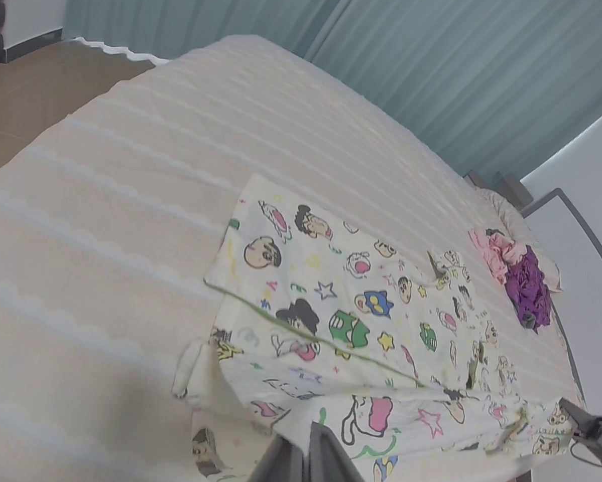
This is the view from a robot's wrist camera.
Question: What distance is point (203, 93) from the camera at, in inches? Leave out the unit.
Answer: 18.7

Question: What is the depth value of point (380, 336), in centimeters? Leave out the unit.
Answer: 28.6

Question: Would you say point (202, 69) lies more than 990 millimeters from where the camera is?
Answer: Nope

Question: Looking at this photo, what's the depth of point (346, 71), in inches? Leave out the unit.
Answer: 55.6

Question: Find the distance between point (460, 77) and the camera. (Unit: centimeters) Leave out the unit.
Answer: 131.4

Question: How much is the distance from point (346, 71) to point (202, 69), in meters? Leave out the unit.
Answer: 1.142

